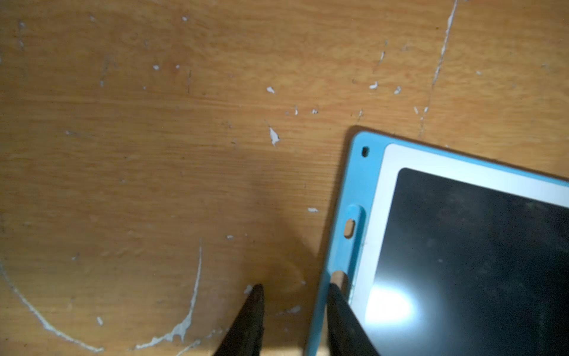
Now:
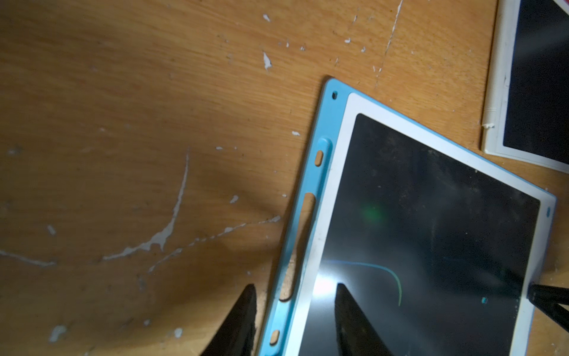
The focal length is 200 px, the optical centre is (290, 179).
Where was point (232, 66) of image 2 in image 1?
[238, 150]
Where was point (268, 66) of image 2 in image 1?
[275, 141]
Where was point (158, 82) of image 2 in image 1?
[171, 181]
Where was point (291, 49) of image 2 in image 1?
[301, 116]
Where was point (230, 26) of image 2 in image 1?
[233, 110]
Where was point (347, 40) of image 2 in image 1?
[373, 85]
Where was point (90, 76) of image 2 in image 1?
[120, 187]
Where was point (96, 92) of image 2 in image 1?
[125, 200]
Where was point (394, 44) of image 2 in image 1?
[447, 69]
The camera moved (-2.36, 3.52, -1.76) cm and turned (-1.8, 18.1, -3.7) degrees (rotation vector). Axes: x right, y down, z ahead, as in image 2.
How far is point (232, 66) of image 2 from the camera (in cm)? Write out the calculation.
Same point in image 1: (238, 150)
Lens distortion: small, but non-square pixels can throw off triangulation
Depth ≈ 10.1 cm
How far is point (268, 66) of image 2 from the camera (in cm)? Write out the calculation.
Same point in image 1: (275, 141)
Lens distortion: small, but non-square pixels can throw off triangulation
Depth ≈ 10.7 cm
